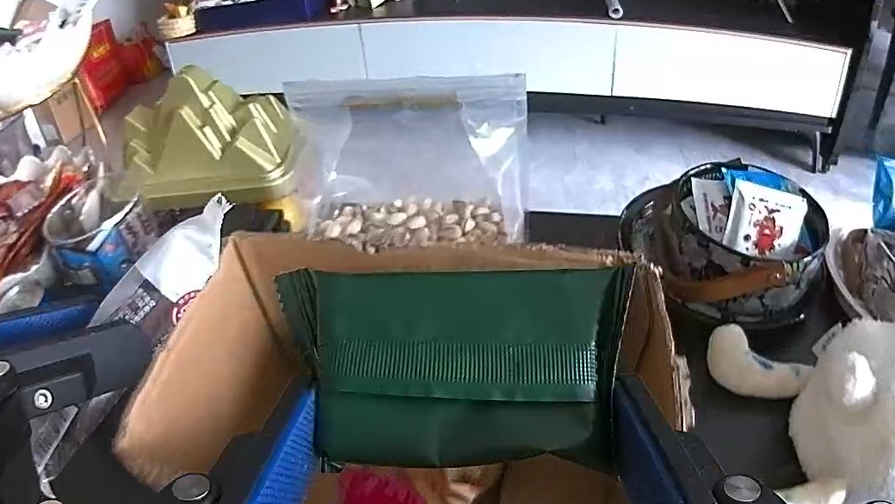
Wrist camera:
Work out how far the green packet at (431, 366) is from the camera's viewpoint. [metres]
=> Estimated at 0.112 m.
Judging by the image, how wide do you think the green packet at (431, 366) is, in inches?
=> roughly 1.7 in
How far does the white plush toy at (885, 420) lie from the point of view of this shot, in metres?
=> Approximately 0.230 m.
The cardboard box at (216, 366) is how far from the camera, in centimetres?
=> Approximately 26.6 cm.
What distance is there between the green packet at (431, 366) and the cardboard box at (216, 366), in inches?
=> They're about 8.2 in apart.
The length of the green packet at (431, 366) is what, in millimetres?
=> About 67 mm, I think.
